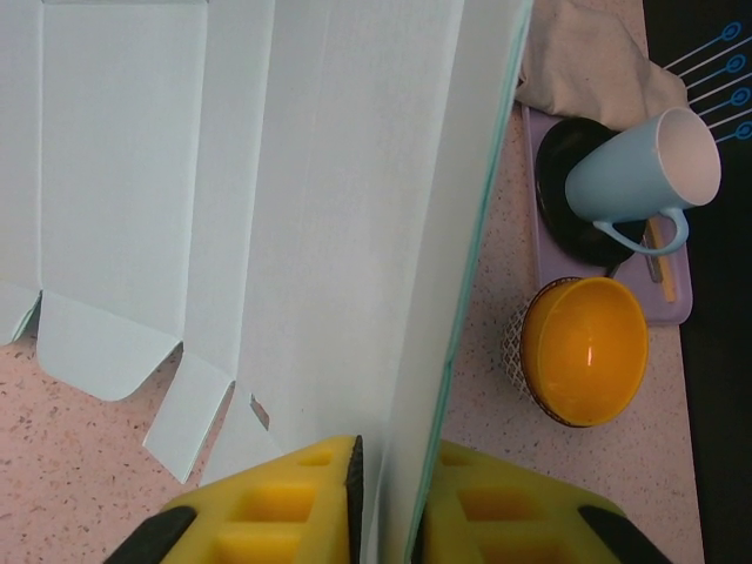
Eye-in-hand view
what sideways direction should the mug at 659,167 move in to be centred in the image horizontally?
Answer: Left.
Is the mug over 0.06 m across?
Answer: Yes.
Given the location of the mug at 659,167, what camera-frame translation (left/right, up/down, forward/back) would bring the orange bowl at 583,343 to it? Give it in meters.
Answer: Right: 0.047 m / up: 0.138 m / back: 0.027 m.
